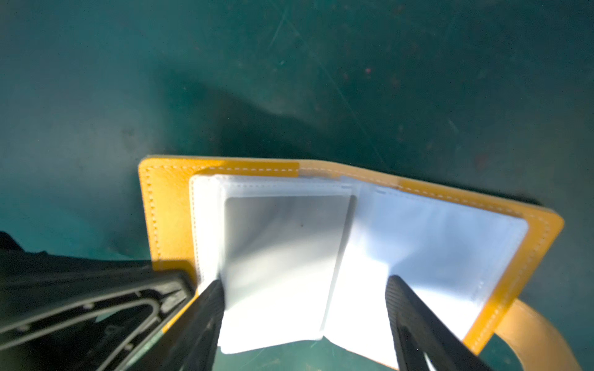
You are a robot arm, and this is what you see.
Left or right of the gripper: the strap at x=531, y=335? right
